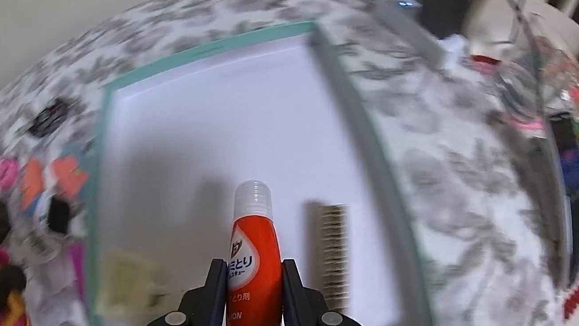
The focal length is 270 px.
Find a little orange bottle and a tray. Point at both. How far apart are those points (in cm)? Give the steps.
Little orange bottle: pixel (254, 264), depth ≈ 10.9 cm
Tray: pixel (210, 53), depth ≈ 25.0 cm
Offset in the image plane ≈ 17.7 cm
Depth offset = 25.0 - 10.9 = 14.1 cm
Total distance = sqrt(offset in the image plane^2 + depth offset^2) = sqrt(17.7^2 + 14.1^2) = 22.6 cm
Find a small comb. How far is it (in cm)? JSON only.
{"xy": [328, 246], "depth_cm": 16.0}
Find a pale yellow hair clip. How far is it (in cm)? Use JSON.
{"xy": [124, 282], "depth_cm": 17.1}
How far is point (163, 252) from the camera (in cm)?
20.2
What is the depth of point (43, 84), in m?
0.36
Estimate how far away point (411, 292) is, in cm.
15.3
